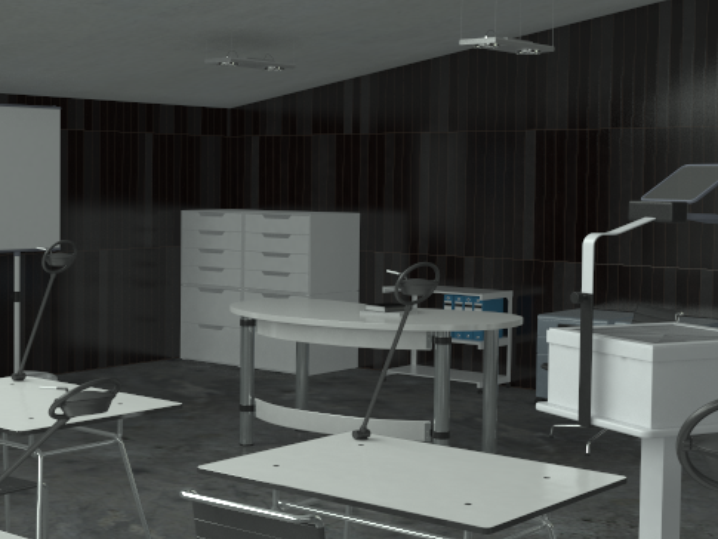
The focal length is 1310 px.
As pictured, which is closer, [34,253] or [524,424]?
[524,424]

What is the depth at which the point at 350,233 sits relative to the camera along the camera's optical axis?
974 centimetres

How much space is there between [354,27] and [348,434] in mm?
4470

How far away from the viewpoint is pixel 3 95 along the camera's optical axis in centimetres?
873

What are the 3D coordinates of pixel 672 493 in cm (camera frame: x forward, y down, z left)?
(444, 73, -102)

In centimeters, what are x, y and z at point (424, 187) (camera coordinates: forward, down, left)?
(948, -59, -46)

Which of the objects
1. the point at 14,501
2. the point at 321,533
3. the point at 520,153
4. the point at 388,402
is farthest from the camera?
the point at 520,153

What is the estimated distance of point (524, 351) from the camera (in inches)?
357

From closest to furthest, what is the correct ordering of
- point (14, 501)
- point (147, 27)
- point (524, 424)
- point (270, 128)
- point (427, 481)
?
point (427, 481), point (14, 501), point (147, 27), point (524, 424), point (270, 128)

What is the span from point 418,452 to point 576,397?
0.84 meters

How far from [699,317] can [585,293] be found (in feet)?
14.1

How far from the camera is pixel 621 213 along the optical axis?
339 inches

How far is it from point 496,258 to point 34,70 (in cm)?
337

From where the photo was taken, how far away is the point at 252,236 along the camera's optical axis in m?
9.69

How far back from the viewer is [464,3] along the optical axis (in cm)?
773

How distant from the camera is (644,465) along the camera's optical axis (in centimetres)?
449

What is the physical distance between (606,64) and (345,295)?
2.53 metres

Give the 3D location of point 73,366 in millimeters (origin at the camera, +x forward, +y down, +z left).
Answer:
(9382, 703, 2066)

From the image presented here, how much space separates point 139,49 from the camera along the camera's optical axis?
787cm

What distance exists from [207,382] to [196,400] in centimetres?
73

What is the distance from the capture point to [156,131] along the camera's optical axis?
9.90 metres

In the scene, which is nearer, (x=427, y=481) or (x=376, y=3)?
(x=427, y=481)

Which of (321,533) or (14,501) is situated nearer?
(321,533)
